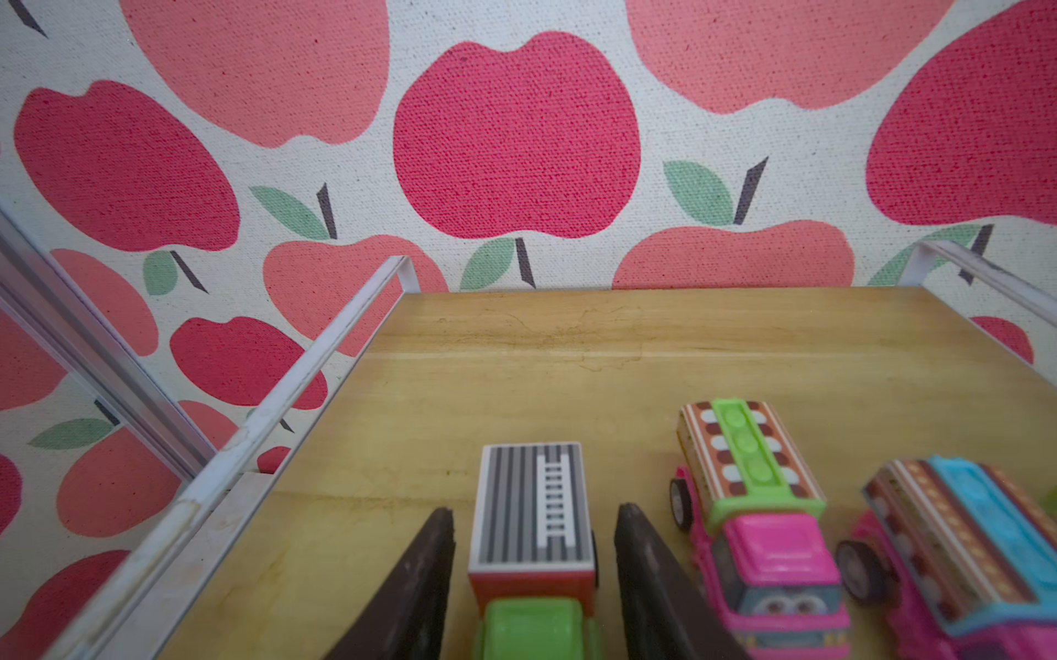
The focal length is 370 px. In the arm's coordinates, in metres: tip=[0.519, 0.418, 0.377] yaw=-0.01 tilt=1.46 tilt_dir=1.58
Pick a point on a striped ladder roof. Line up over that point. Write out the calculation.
Striped ladder roof: pixel (534, 509)
Going straight down, the gripper lands at: (528, 524)
Offset right in the image ~ 0.002 m
Offset up in the image ~ -0.004 m
Image right, in the arm's axes = (cos(yaw), sin(yaw)) = (cos(-0.01), sin(-0.01)) = (1.000, -0.010)
Image up, in the arm's axes = (-sin(yaw), cos(yaw)) = (0.010, 1.000)
Move = offset right * image right + offset up * image up = 0.002 * (1.000, -0.010) + (-0.004) * (0.010, 1.000) = (0.002, -0.004) m
Target = tip + move = (0.519, 0.418) + (0.002, -0.004) = (0.521, 0.414) m
Length of the move = sqrt(0.002**2 + (-0.004)**2) = 0.004 m
Lined up before moving (within 0.02 m)? 0.004 < 0.02, so yes
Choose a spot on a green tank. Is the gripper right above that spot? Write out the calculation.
Green tank: pixel (755, 502)
Going straight down, the gripper lands at: (528, 524)
Offset right in the image ~ 0.052 m
Offset up in the image ~ -0.003 m
Image right, in the arm's axes = (cos(yaw), sin(yaw)) = (cos(-0.01), sin(-0.01)) = (1.000, -0.010)
Image up, in the arm's axes = (-sin(yaw), cos(yaw)) = (0.010, 1.000)
Move = offset right * image right + offset up * image up = 0.052 * (1.000, -0.010) + (-0.003) * (0.010, 1.000) = (0.052, -0.004) m
Target = tip + move = (0.519, 0.418) + (0.052, -0.004) = (0.571, 0.414) m
Length of the move = sqrt(0.052**2 + (-0.004)**2) = 0.052 m
Lined up (within 0.02 m)? 0.052 >= 0.02, so no
